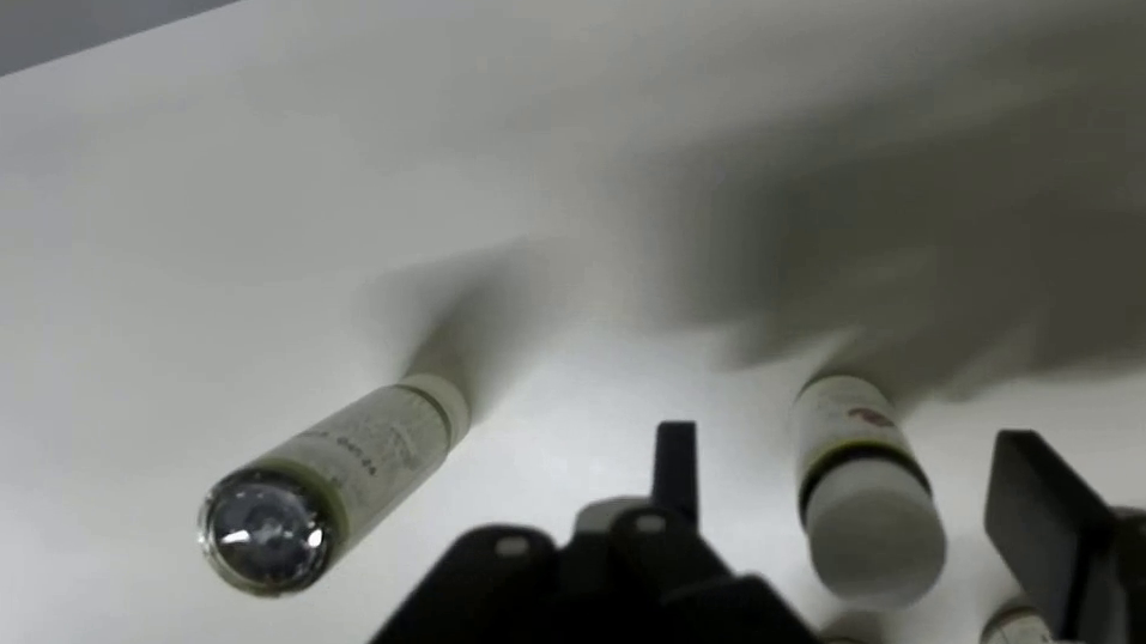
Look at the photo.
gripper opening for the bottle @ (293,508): 2.3 centimetres
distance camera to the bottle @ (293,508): 14.8 centimetres
